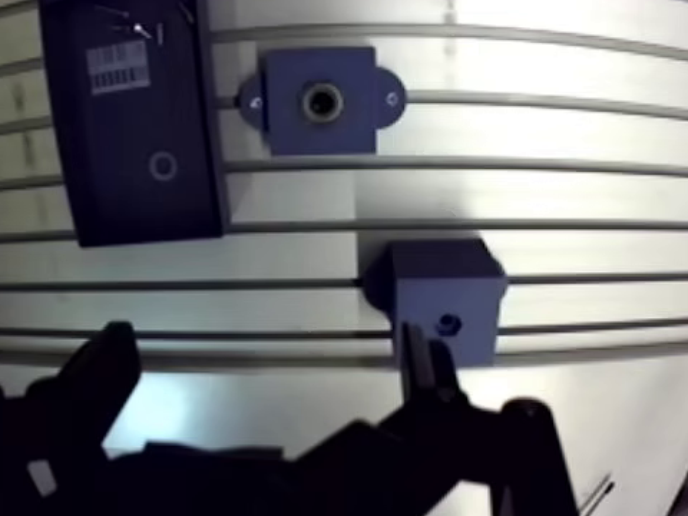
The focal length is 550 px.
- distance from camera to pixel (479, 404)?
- 0.487 m
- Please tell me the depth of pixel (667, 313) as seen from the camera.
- 0.456 m
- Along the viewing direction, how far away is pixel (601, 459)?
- 0.517 m
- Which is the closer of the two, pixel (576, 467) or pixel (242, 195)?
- pixel (242, 195)
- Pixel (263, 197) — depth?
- 0.420 m
